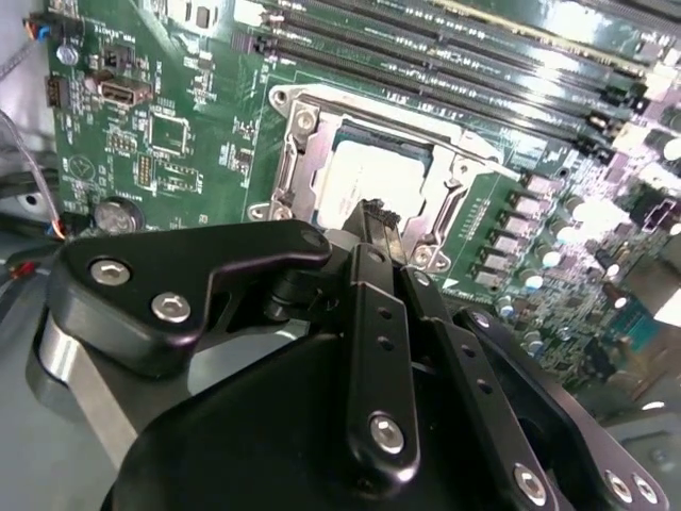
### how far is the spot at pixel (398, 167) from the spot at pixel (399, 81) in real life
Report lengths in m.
around 0.034 meters

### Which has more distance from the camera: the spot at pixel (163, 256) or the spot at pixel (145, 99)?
the spot at pixel (145, 99)

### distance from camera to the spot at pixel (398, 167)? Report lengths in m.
around 0.179 meters

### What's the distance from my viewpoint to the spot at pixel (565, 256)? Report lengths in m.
around 0.205 meters

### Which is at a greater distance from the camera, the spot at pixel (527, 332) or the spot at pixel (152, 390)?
the spot at pixel (527, 332)

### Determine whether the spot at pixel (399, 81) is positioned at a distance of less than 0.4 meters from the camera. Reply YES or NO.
YES

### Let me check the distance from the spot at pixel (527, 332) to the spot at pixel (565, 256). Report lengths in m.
around 0.051 meters

